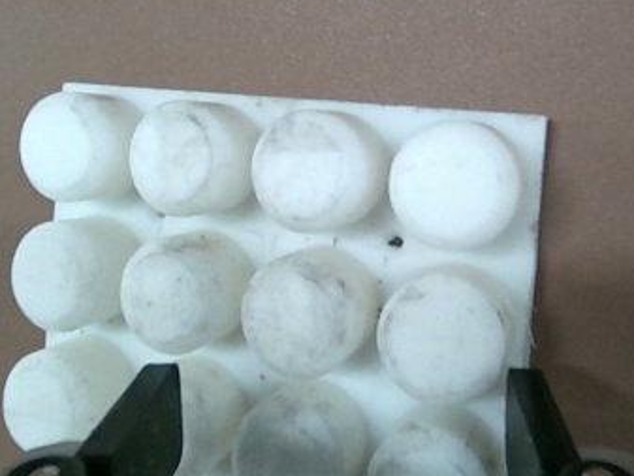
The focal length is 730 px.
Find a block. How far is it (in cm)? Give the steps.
Position in the image: (326, 260)
Opposite edges: (40, 327), (528, 360)
Size in pixels = √((528 − 40)² + (360 − 327)²) = 489 px
True size ≈ 11.0 cm
Distance = focal length × true size / size in pixels = 730 × 11.0 / 489 = 16.4 cm
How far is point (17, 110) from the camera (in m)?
0.21
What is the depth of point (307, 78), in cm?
18.0
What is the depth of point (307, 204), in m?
0.15
